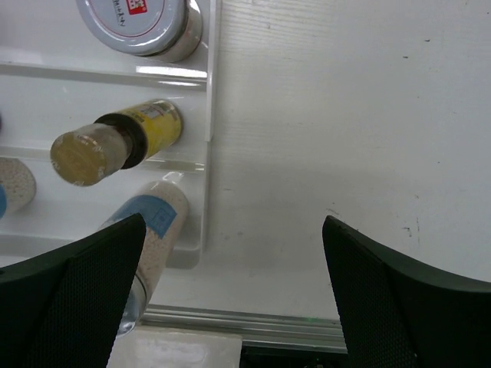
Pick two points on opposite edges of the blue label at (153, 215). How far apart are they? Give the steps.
Physical size: about 4.3 cm
Endpoints: (123, 205), (171, 222)
Apparent size = sqrt((171 - 123)^2 + (222 - 205)^2) = 51 px
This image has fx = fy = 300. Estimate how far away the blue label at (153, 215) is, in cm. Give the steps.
Distance = focal length * physical size / apparent size = 300 * 4.3 / 51 = 25.3 cm
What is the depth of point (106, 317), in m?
0.109
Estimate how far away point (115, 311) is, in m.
0.116
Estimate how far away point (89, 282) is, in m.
0.097
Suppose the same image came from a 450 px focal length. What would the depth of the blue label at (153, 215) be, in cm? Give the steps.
Distance = focal length * physical size / apparent size = 450 * 4.3 / 51 = 37.9 cm
